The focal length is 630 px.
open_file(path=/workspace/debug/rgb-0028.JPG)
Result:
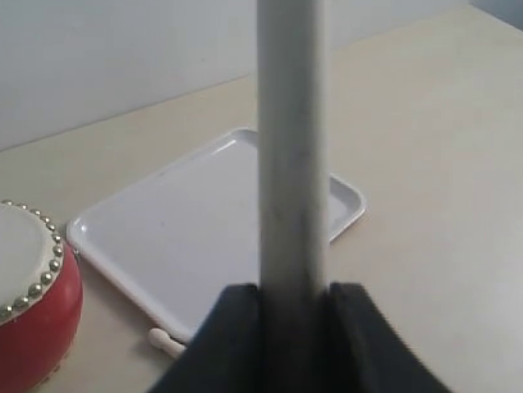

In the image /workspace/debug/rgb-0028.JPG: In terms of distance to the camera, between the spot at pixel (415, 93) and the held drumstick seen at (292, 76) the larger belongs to the spot at pixel (415, 93).
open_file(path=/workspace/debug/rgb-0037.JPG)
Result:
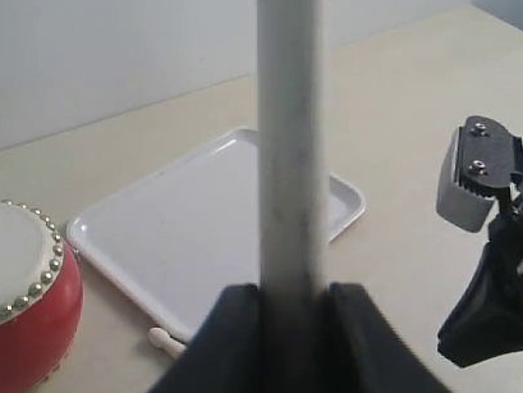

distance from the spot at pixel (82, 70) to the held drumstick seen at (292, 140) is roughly 63.5 cm
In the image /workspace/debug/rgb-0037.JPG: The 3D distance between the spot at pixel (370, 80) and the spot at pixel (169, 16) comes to 29.5 cm.
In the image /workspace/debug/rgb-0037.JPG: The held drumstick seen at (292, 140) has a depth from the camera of 10.7 cm.
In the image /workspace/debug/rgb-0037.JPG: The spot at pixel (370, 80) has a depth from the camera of 85.7 cm.
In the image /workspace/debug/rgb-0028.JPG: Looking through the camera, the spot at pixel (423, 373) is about 8.5 cm away.
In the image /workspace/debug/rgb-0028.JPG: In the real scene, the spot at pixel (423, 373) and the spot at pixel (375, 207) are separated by 58.9 cm, point to point.
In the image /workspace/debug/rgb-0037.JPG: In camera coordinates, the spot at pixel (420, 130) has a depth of 77.6 cm.
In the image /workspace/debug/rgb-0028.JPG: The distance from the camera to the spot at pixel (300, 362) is 11.1 cm.
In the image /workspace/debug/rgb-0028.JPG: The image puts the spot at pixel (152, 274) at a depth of 57.8 cm.
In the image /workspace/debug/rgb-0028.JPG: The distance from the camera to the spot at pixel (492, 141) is 77.0 cm.
